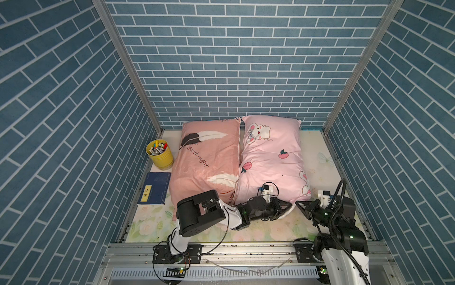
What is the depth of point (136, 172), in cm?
98.6
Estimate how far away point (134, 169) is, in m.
0.97
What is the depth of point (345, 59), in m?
0.90
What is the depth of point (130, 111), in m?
0.93
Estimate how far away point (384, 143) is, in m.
0.78
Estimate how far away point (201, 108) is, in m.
1.14
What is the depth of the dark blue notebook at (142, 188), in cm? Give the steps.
Real size ≈ 17.6 cm
Opposite edges: (137, 203), (147, 172)
Size in pixels = √((147 - 137)² + (203 - 172)²) = 33 px
Focal length ≈ 170 px
Distance from the camera = focal length × real size / size in pixels = 170 × 17.6 / 33 = 90.7 cm
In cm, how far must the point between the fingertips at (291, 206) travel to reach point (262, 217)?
15.0
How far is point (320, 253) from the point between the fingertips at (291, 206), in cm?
19.7
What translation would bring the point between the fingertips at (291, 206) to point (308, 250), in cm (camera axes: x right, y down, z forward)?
6.6, 18.5, -2.3
